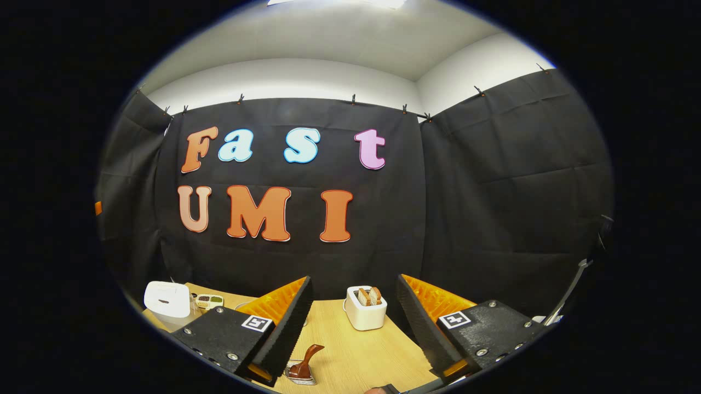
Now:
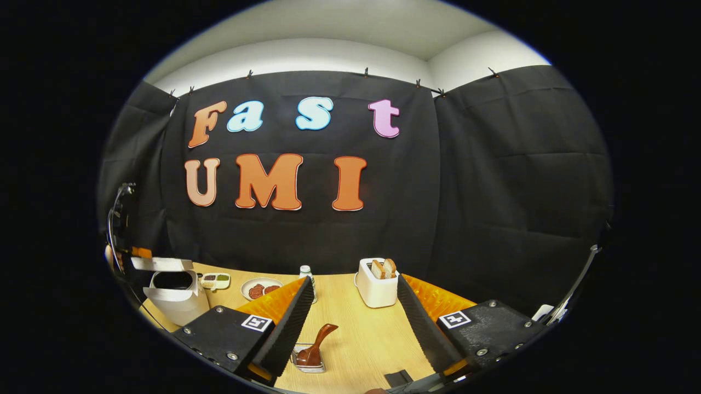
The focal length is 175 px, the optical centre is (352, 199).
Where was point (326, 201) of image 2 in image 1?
[314, 233]
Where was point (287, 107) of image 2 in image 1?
[275, 138]
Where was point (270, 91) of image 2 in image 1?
[259, 119]
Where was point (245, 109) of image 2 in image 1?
[236, 138]
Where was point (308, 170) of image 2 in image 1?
[296, 203]
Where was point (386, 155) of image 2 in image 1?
[373, 186]
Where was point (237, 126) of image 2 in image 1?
[228, 155]
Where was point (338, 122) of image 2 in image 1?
[325, 155]
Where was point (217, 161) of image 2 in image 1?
[208, 189]
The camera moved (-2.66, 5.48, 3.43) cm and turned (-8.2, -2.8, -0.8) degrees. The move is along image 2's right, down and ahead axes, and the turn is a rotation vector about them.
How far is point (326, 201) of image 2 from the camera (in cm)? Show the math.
Same point in image 1: (314, 233)
Lens distortion: small
With the camera's turn undone = (314, 233) rotated by (8.2, 2.8, 0.8) degrees = (323, 207)
Disparity in y = 207 − 201 = 6 px, too small to triangulate
Estimated depth ≈ 83.7 cm
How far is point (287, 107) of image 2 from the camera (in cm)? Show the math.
Same point in image 1: (275, 138)
Lens distortion: too large to triangulate
Estimated depth ≈ 76.3 cm
